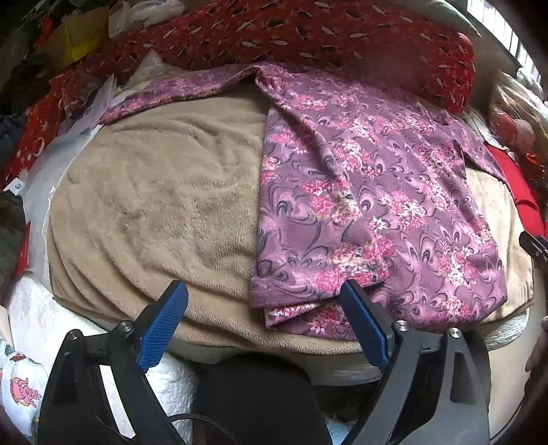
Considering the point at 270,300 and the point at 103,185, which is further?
the point at 103,185

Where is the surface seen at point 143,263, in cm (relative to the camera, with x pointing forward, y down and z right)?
(18.3, 3.8, -12.3)

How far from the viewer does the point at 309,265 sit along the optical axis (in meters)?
0.17

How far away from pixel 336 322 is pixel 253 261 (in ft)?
0.30

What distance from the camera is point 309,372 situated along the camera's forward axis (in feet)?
0.65

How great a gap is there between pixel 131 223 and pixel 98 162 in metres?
0.17

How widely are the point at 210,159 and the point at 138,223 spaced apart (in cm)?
11.3

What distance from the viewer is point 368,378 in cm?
19.1

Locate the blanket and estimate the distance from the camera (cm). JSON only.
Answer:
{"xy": [157, 205], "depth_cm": 21.2}

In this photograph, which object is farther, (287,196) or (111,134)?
(111,134)

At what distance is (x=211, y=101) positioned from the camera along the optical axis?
12.19 inches

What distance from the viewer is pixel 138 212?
0.684 feet

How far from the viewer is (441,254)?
0.18 meters

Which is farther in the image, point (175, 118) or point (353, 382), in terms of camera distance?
point (175, 118)

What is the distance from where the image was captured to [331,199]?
0.632 ft

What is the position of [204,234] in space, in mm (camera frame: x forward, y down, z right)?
(196, 9, -60)

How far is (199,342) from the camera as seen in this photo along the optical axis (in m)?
0.16

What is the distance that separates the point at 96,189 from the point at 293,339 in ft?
1.02
